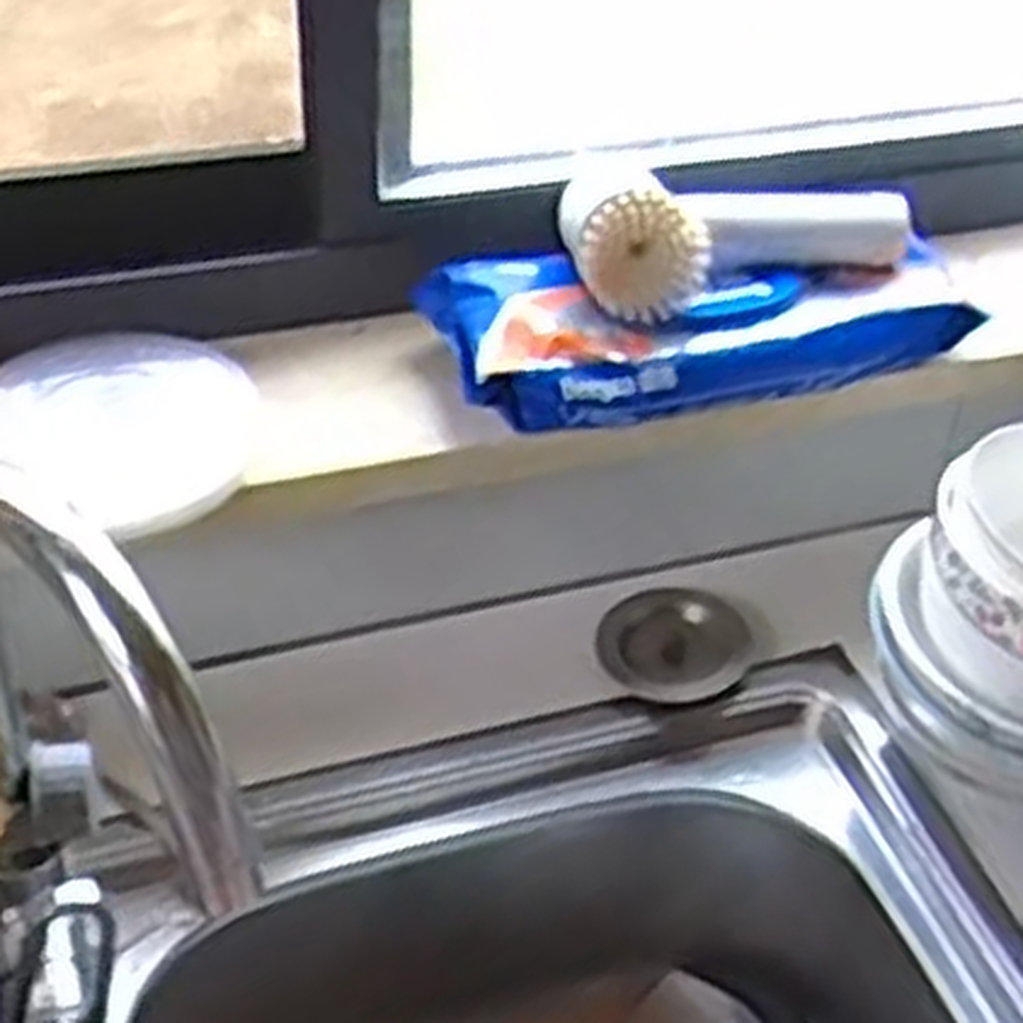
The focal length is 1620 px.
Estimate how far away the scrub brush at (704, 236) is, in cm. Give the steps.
Edge pixels: (560, 238), (911, 238)
True size across the line of sight ≈ 19.4 cm
Size in the image = 911 − 560 = 351 px
Depth = focal length × true size / size in the image = 1620 × 19.4 / 351 = 89.5 cm
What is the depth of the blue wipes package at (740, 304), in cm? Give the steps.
Edge pixels: (446, 347), (940, 260)
True size across the line of sight ≈ 28.1 cm
Size in the image = √((940 − 446)² + (347 − 260)²) = 502 px
Depth = focal length × true size / size in the image = 1620 × 28.1 / 502 = 90.7 cm
